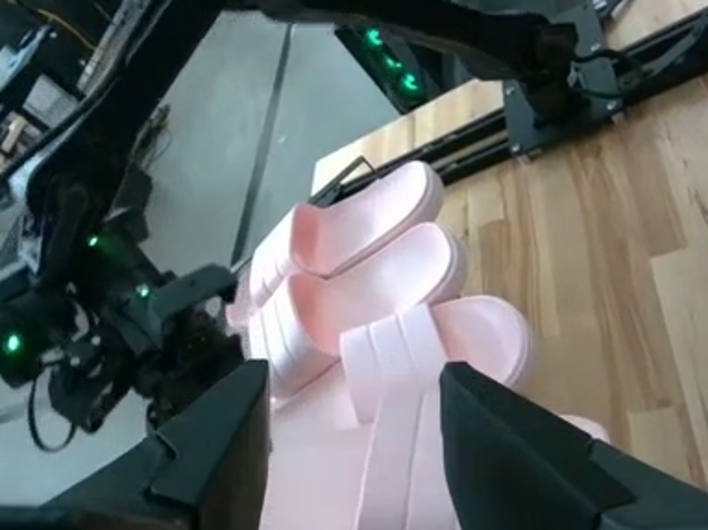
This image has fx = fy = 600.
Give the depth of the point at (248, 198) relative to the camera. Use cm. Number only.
312.1
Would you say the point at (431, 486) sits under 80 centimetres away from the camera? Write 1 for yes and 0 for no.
1
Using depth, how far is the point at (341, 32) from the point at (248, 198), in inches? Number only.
43.8
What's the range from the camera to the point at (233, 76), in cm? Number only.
431.7
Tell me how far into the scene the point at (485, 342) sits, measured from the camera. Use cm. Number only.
40.8
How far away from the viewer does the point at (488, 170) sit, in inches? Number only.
30.5
